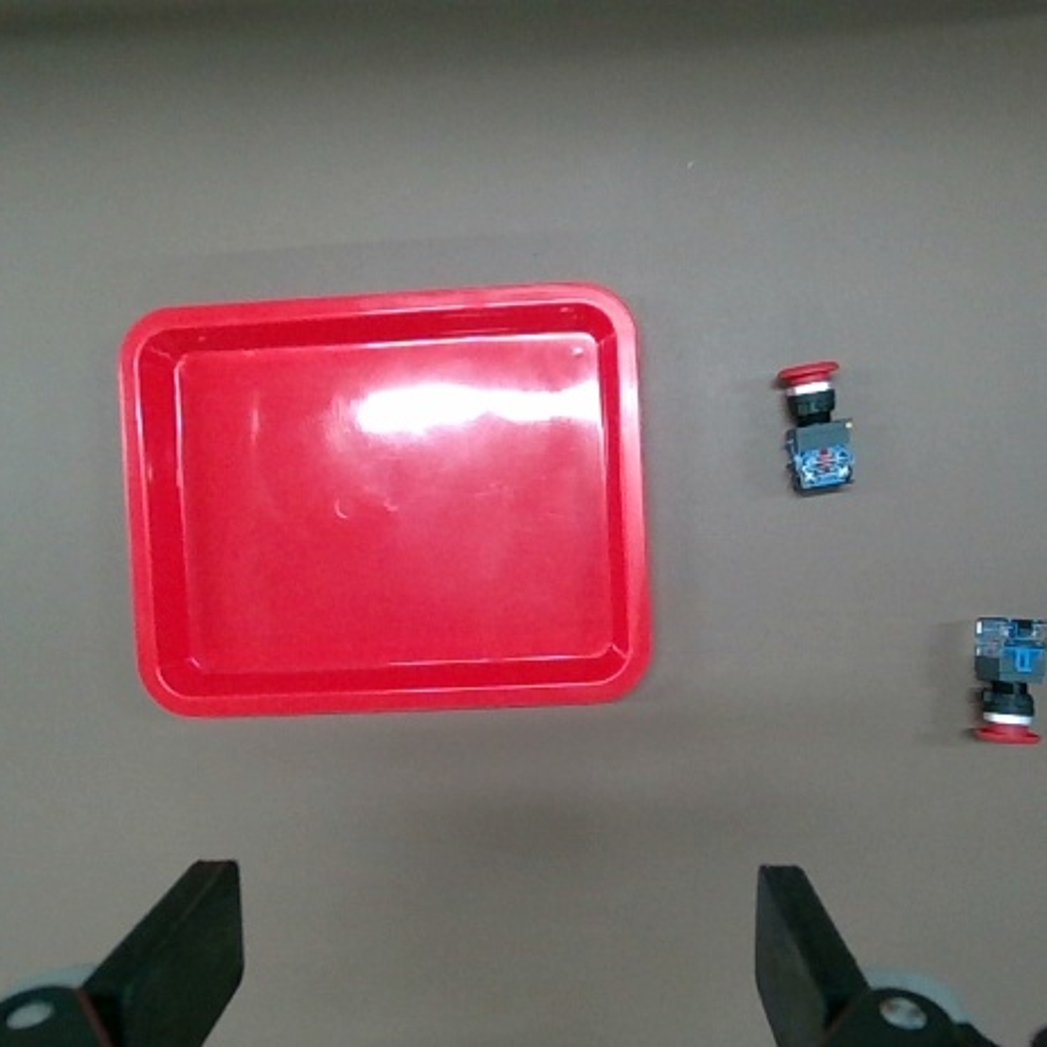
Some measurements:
width check, the red tray vs 50 centimeters: is it wider
=> no
Camera distance of the red tray? Answer in centimetres. Roughly is fine.
=> 58 centimeters
